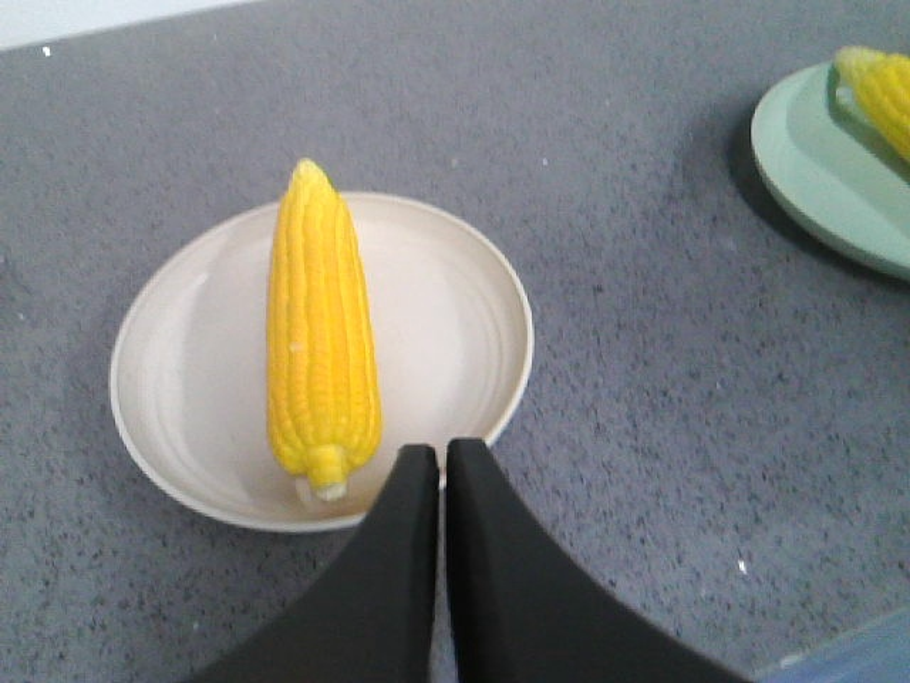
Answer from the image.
Q1. Planning a pinch grasp on the corn at pixel <323, 387>: how wide is it?
A1. I'd put it at 4.5 cm.

Q2. The white plate at pixel <450, 312> and the corn at pixel <323, 387>: which of them is farther from the lens?
A2. I'd go with the white plate.

Q3. Guess how far the pale green plate at pixel <829, 170> is from the lens.
A3. Roughly 42.3 cm from the viewpoint.

Q4. What's the length of the vector from the white plate at pixel <450, 312> to the pale green plate at pixel <829, 170>?
A4. Best guess: 25.1 cm.

